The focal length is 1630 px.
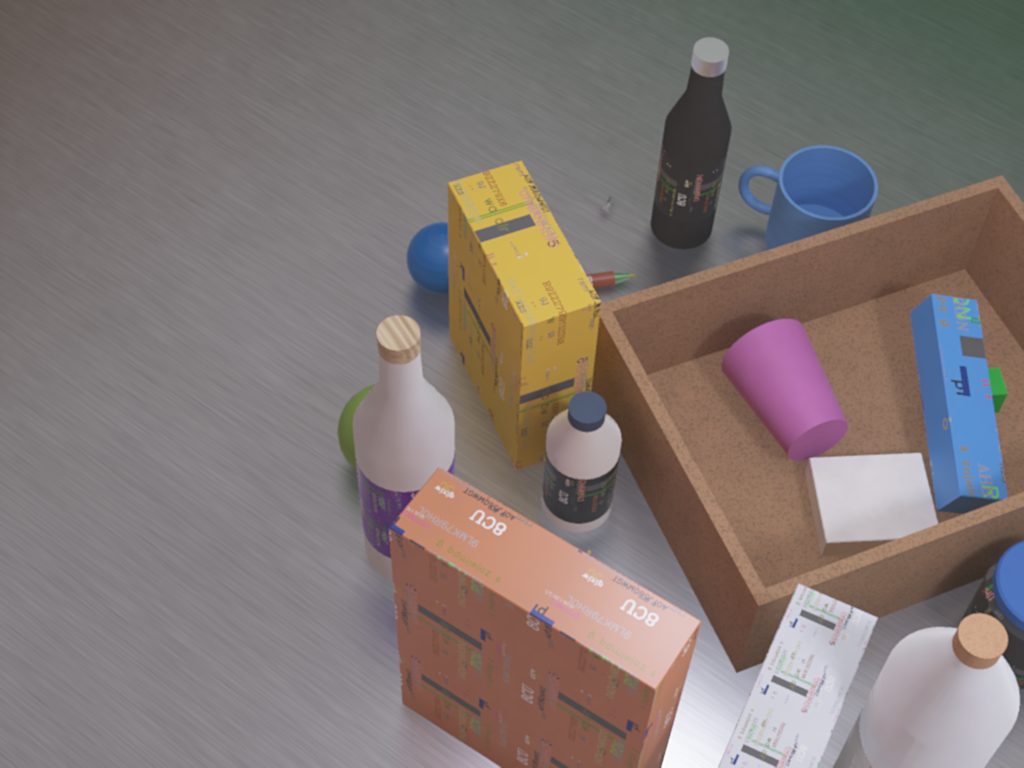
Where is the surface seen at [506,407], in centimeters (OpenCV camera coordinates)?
(-0.5, 2.0, 137.5)

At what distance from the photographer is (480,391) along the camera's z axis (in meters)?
1.449

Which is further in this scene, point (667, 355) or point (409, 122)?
point (409, 122)

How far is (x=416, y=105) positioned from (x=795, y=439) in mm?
549

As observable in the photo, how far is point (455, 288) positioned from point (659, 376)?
0.206m

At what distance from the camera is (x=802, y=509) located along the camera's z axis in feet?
4.588

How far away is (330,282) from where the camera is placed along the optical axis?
152.8cm

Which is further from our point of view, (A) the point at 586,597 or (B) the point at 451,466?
(B) the point at 451,466

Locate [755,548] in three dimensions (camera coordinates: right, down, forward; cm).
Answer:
(20.5, 13.8, 137.6)

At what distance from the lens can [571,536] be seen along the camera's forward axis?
54.40 inches

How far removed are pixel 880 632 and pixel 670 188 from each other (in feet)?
1.456

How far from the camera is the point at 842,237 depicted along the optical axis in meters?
1.418

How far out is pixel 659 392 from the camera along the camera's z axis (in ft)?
4.800

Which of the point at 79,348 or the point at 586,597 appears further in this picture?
the point at 79,348

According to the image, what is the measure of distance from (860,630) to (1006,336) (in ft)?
1.610

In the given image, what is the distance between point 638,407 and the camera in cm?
134.2

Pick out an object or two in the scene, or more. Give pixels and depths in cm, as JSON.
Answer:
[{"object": "cup", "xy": [786, 388], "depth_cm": 138.3}, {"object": "bottle", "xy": [693, 153], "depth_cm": 145.0}]

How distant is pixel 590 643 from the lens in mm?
1015
